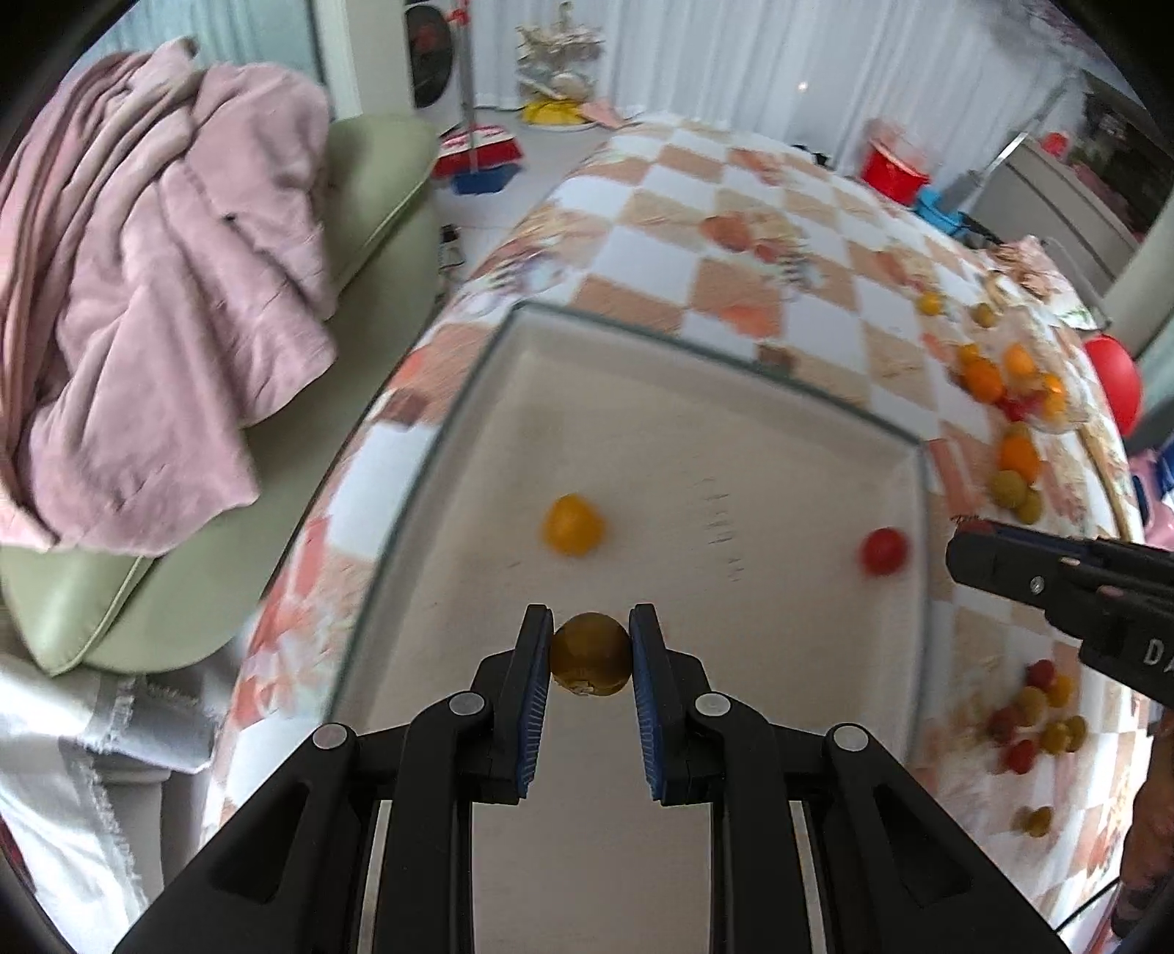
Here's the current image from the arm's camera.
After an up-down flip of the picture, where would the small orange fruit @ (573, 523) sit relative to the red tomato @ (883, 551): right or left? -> Left
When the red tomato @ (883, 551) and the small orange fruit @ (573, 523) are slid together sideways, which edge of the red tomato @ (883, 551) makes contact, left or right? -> Left
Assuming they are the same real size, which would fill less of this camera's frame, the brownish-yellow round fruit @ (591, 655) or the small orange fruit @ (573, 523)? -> The small orange fruit
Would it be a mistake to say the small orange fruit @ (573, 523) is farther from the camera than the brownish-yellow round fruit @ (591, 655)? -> No
